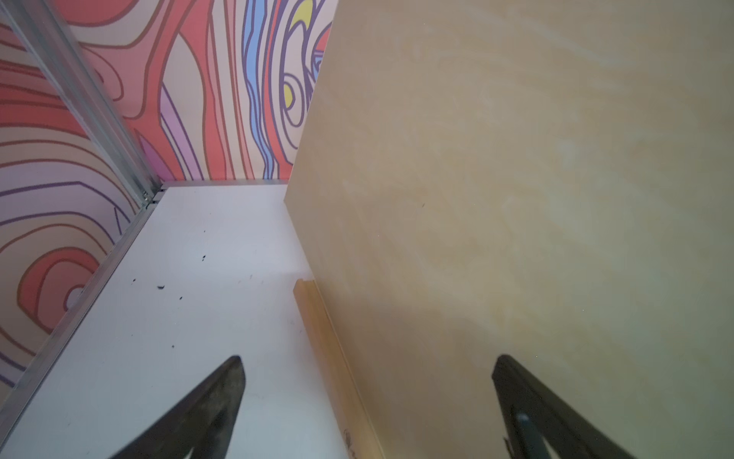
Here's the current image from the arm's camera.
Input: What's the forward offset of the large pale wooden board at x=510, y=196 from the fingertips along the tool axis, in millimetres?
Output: 50
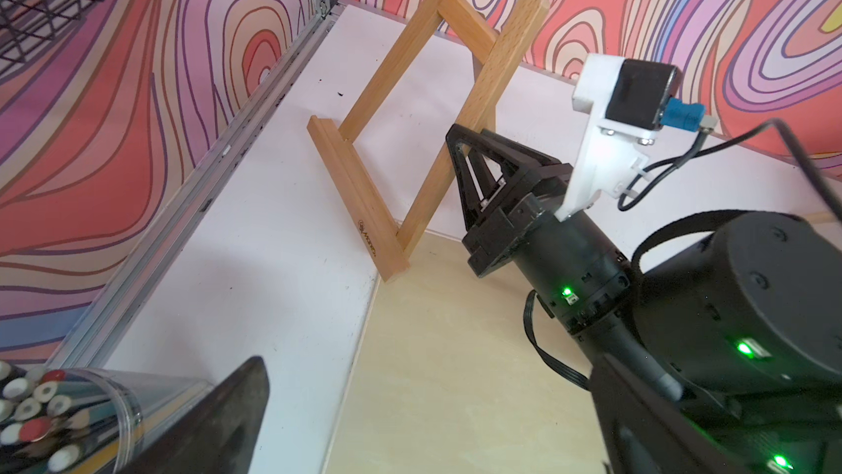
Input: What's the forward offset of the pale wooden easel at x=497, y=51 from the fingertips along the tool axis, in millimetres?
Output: 203
